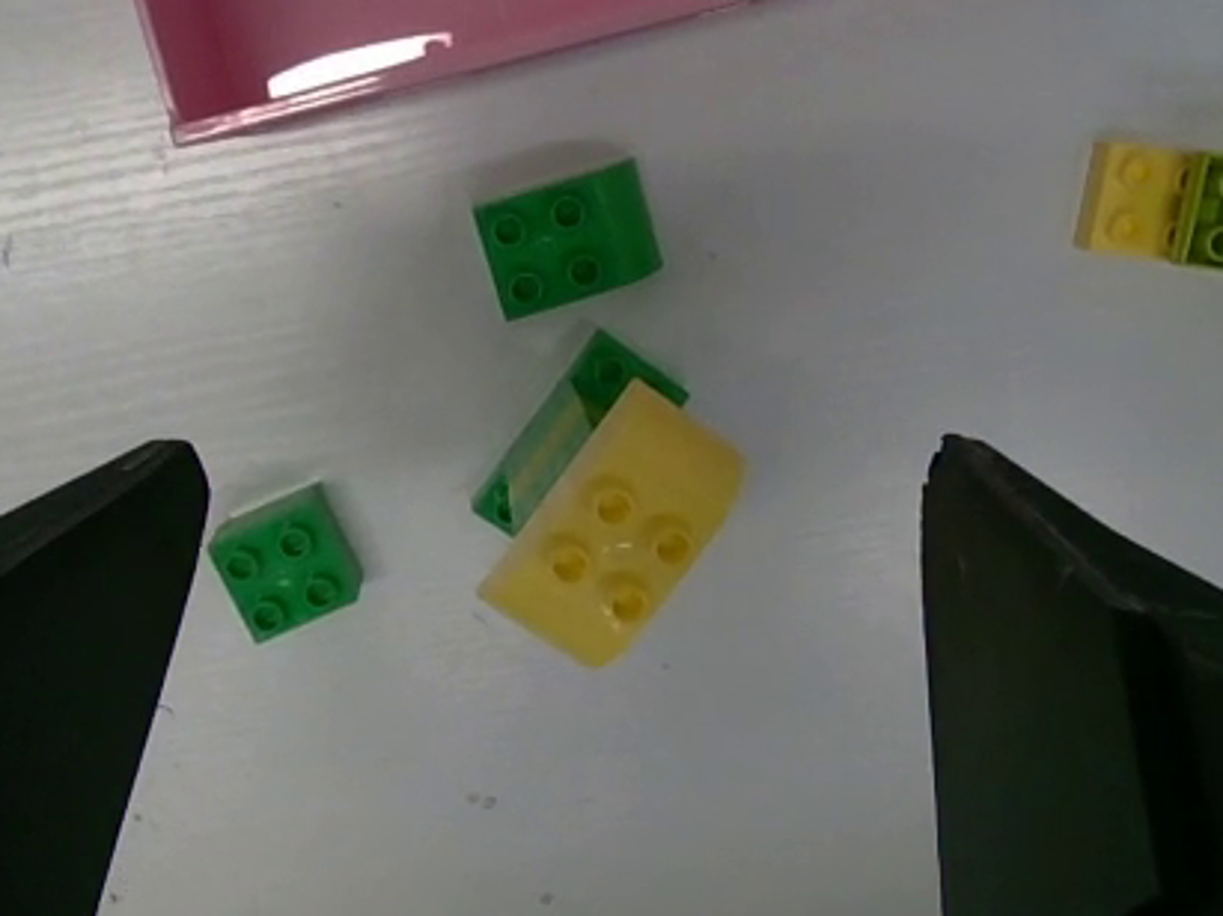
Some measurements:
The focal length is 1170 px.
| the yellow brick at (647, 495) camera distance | 25.6 centimeters |
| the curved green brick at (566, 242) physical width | 3.1 centimeters |
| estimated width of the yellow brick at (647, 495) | 3.3 centimeters |
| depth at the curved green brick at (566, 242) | 31.0 centimeters |
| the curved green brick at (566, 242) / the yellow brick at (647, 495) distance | 8.3 centimeters |
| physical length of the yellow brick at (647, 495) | 5.9 centimeters |
